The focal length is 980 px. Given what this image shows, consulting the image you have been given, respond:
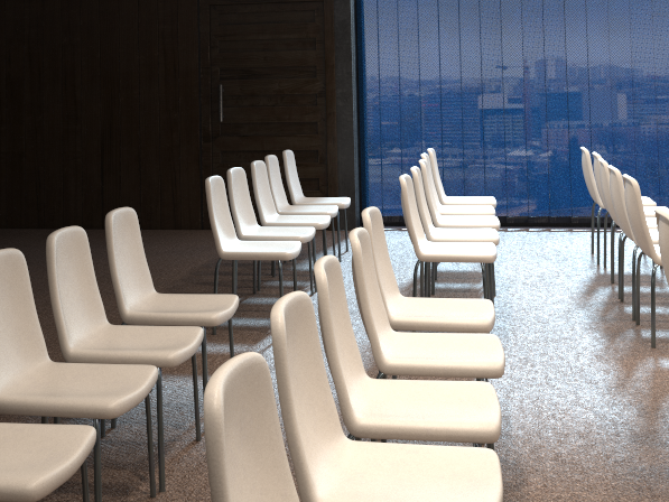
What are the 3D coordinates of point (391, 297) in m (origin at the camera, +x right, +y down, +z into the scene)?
(0.25, 0.20, 4.54)

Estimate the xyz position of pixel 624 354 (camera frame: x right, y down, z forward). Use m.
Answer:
(1.52, 0.52, 5.46)

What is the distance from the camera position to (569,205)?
983 cm

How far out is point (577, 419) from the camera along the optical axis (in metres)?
4.48

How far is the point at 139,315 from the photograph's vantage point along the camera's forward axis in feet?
14.4

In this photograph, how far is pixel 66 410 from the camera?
10.5 ft

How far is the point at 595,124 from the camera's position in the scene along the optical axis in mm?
9627

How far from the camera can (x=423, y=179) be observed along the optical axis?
22.9ft

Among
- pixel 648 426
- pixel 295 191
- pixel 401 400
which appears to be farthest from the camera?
pixel 295 191

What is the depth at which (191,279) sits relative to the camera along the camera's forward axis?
762 centimetres

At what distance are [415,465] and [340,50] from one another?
7389mm

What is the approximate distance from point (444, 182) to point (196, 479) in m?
6.44

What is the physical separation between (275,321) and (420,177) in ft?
14.0

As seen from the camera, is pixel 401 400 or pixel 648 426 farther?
pixel 648 426

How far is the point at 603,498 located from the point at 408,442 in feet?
2.74

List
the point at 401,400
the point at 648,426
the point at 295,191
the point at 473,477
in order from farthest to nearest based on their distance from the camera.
the point at 295,191 > the point at 648,426 > the point at 401,400 > the point at 473,477

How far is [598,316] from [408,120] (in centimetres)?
407

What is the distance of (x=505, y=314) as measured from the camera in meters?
6.38

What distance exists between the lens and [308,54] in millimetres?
9742

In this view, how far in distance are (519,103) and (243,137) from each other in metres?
2.78

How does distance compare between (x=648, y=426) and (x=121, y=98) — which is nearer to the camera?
(x=648, y=426)

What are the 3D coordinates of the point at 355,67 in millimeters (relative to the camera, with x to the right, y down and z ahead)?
(225, -1849, 9952)

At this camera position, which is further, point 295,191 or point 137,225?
point 295,191
